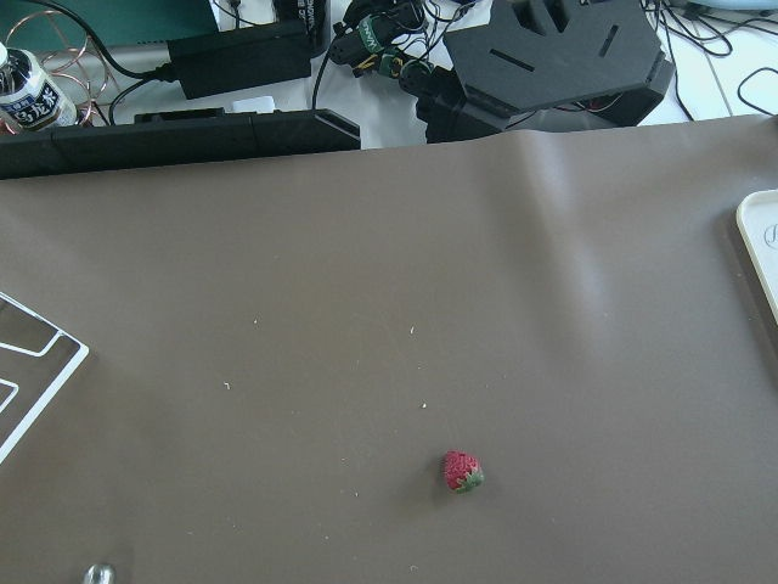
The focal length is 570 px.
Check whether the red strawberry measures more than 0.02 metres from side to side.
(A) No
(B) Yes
(B) Yes
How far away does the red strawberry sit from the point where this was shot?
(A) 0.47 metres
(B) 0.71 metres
(A) 0.47 metres
